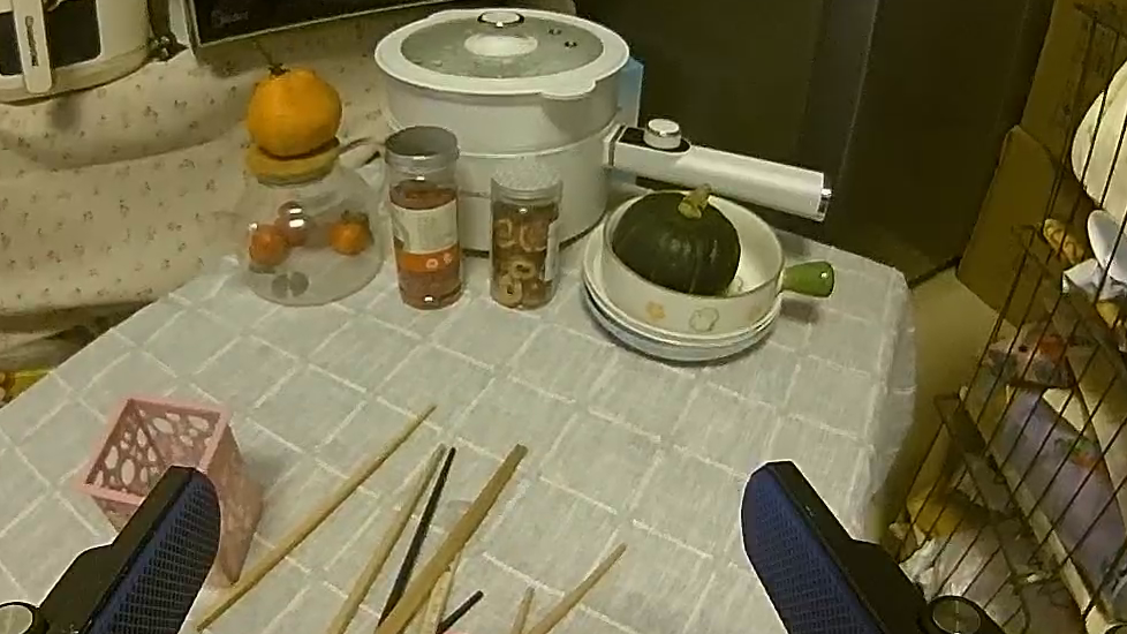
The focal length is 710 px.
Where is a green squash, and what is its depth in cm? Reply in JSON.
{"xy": [674, 240], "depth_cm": 51.1}
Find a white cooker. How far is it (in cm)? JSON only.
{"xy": [521, 83], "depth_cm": 54.8}
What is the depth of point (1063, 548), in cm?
35.2
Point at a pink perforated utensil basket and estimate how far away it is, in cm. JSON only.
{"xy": [149, 437], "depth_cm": 39.7}
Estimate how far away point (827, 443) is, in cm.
47.0
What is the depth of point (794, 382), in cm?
52.0
